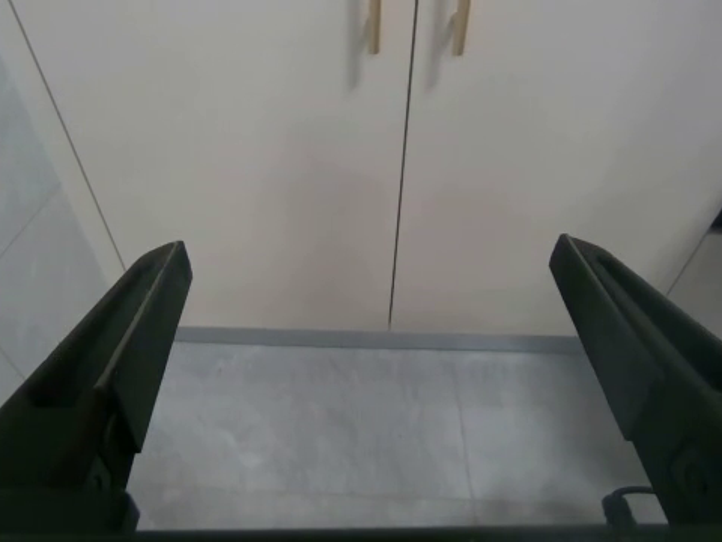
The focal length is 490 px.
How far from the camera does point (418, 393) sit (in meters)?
0.897

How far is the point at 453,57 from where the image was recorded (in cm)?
52.1

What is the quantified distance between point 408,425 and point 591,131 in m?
0.542

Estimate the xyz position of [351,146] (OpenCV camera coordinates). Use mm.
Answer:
(-12, -150, 595)

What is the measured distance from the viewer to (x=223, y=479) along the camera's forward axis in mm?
766

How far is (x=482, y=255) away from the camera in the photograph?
72.6 cm

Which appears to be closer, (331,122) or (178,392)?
(331,122)

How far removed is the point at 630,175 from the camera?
2.060ft

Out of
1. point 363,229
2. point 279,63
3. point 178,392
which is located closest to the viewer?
point 279,63

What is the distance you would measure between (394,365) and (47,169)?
2.154 feet

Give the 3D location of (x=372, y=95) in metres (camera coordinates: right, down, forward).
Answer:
(0.012, -0.196, 0.549)

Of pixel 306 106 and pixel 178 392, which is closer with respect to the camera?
pixel 306 106

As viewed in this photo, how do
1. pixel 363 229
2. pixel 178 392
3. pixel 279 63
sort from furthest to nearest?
pixel 178 392, pixel 363 229, pixel 279 63

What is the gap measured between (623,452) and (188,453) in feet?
2.376

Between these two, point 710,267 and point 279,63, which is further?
point 710,267

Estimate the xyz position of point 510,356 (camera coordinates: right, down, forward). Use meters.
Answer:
(0.292, 0.167, 0.965)

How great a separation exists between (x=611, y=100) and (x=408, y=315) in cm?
42.7

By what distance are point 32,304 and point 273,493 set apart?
1.461 ft

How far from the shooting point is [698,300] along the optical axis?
2.639ft

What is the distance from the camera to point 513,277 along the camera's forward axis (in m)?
0.761

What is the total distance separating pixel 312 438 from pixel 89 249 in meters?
0.466

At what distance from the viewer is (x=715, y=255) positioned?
0.731 meters

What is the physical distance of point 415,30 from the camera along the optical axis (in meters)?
0.501
